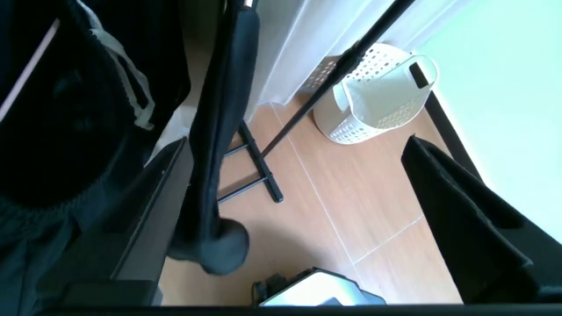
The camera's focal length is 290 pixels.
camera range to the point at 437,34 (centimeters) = 141.0
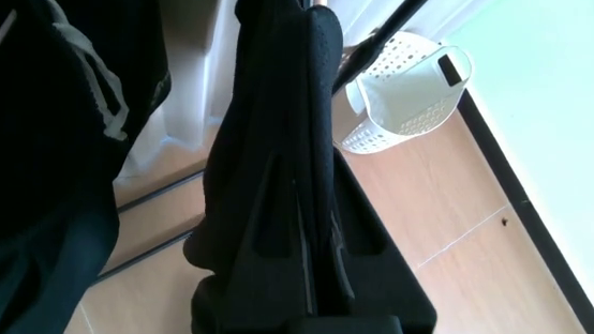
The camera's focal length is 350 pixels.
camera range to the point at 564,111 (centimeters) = 133.1
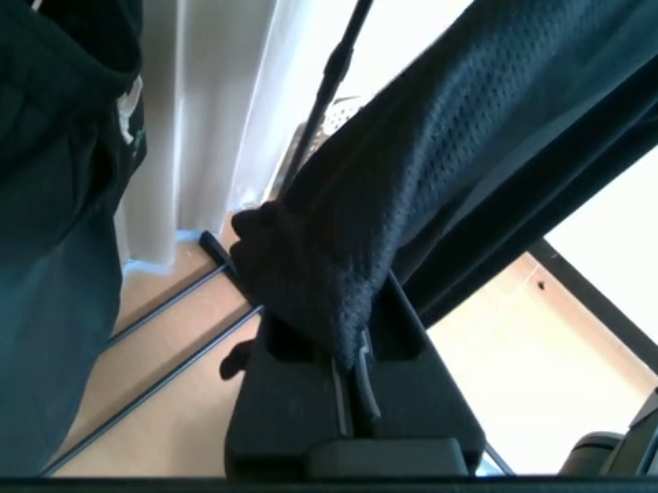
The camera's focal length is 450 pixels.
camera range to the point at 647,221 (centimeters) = 149.4
